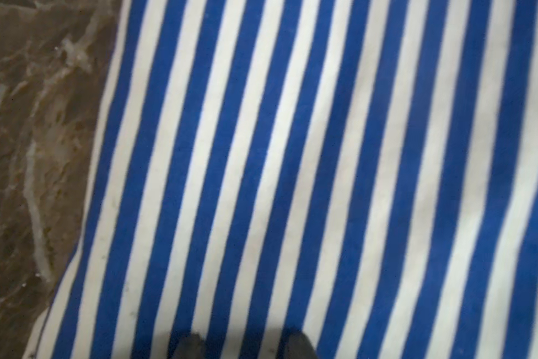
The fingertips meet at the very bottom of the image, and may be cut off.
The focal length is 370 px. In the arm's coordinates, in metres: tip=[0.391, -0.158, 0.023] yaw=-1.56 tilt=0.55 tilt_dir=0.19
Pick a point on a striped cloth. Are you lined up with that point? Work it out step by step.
Striped cloth: at (437, 144)
Where the gripper would land: (248, 334)
Error right in the image ≈ 0.049 m
Error up in the image ≈ 0.049 m
Image right, in the arm's axes = (cos(yaw), sin(yaw)) = (cos(-1.56), sin(-1.56)) = (0.011, -1.000)
Image up, in the arm's axes = (-sin(yaw), cos(yaw)) = (1.000, 0.011)
Move = error right × image right + error up × image up = 0.049 × (0.011, -1.000) + 0.049 × (1.000, 0.011) = (0.050, -0.048) m
Goal = tip + move = (0.391, -0.158) + (0.050, -0.048) = (0.441, -0.206) m
Length of the move = √(0.050² + (-0.048)²) = 0.069 m
Lined up (within 0.02 m)? 0.069 ≥ 0.02, so no
